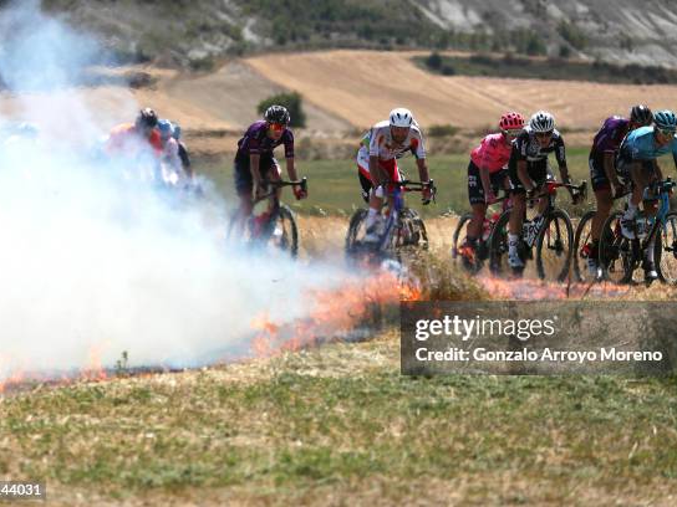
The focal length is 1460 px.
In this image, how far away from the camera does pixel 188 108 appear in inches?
1388

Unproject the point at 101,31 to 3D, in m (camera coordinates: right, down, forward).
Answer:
(-3.82, -3.58, 23.44)

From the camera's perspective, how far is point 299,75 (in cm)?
7974

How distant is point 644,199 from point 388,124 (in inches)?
122

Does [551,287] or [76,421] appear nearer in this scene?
[76,421]

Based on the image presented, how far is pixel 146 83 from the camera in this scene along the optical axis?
22.6 meters

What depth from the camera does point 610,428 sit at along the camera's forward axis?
1066 centimetres

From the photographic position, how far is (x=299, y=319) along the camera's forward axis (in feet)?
50.5

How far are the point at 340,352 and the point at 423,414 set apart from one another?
2.21 m

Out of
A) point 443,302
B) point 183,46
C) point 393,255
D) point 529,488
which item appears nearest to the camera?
point 529,488

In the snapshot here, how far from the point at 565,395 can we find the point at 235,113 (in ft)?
178

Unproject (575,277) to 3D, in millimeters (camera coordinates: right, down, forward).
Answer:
(2753, 282, 16918)

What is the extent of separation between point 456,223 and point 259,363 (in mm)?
15456

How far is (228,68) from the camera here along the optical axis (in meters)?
64.2

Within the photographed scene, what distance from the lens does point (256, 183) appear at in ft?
61.6

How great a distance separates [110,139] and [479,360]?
955 cm

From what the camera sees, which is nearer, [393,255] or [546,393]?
[546,393]

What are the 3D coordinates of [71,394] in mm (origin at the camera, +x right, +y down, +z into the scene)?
(-2108, 1116, 11491)

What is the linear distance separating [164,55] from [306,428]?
1802 cm

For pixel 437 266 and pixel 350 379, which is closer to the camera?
pixel 350 379

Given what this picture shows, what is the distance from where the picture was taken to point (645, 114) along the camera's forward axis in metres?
16.4

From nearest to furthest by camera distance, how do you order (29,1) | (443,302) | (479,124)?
(443,302), (29,1), (479,124)

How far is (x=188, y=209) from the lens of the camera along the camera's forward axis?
817 inches
